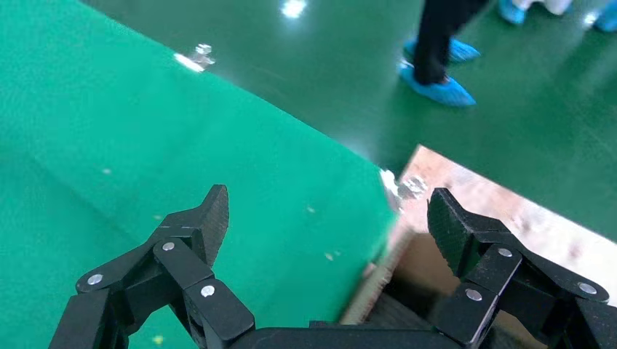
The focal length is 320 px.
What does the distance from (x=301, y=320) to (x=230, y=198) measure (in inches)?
9.12

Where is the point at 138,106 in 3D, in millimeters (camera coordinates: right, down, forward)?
(-352, -147, 645)

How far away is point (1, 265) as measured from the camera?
1.799 ft

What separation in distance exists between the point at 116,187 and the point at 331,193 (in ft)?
1.31

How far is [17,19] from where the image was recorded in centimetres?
77.3

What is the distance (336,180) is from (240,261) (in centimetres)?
20.7

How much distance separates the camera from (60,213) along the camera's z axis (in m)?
0.58

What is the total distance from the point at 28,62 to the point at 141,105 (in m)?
0.33

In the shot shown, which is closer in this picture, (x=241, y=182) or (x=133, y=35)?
(x=241, y=182)

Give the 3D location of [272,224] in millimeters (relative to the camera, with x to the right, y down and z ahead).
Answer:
(-63, 77, 529)

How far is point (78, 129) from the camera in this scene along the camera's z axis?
643 millimetres

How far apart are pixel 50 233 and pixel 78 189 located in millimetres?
89

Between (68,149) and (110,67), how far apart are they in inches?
7.95

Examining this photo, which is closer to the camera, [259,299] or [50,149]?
[259,299]

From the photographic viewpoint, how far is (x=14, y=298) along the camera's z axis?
1.716ft

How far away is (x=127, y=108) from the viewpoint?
646 mm

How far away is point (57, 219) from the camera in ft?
1.89

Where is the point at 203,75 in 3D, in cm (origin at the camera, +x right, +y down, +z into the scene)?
(-22.2, -21.2, 65.6)

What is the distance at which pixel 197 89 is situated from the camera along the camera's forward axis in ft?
2.12

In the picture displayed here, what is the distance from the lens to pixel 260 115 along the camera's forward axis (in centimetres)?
60.9
